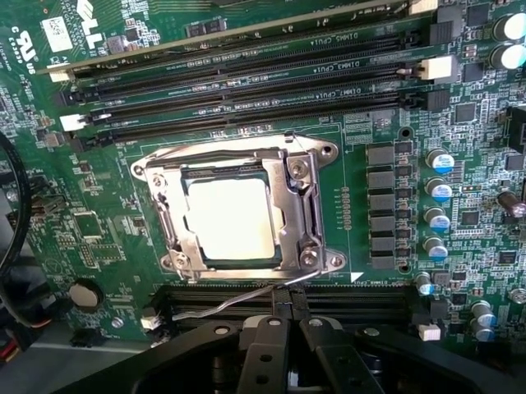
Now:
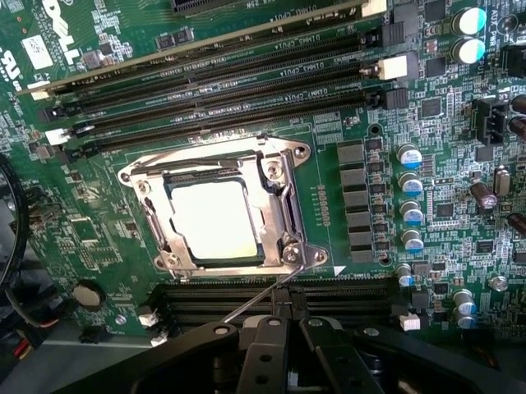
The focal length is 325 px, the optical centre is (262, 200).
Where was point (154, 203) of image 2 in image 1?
[168, 199]
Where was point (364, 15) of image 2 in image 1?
[413, 12]
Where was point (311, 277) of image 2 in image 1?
[326, 283]
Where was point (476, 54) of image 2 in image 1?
[519, 60]
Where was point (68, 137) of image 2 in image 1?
[84, 124]
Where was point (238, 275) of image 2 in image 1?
[249, 278]
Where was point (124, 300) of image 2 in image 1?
[123, 301]
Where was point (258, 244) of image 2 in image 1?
[276, 245]
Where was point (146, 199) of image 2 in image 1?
[159, 194]
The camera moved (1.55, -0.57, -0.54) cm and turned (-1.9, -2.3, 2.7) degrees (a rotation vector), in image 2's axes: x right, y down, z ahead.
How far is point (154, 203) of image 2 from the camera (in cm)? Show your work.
In image 1: (168, 199)
Lens distortion: small
Without the rotation = (168, 199) rotated by (1.9, 2.3, -2.7) degrees = (182, 192)
Shift in x = 182 - 154 = 28 px
Pixels from centre = 182 - 262 = -80 px
Depth = (focal length · move right - pixels from centre · move ahead) / shift = (325 · 1.55 - (-80) · (-0.54)) / 28 = (503.75 - 43.2) / 28 = 460.55 / 28 = 16.4 cm
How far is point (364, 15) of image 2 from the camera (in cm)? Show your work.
In image 1: (413, 12)
Lens distortion: small
Without the rotation = (413, 12) rotated by (1.9, 2.3, -2.7) degrees = (423, -14)
Shift in x = 423 - 364 = 59 px
Pixels from centre = 423 - 262 = 161 px
Depth = (focal length · move right - pixels from centre · move ahead) / shift = (325 · 1.55 - 161 · (-0.54)) / 59 = (503.75 - (-86.94)) / 59 = 590.69 / 59 = 10.0 cm
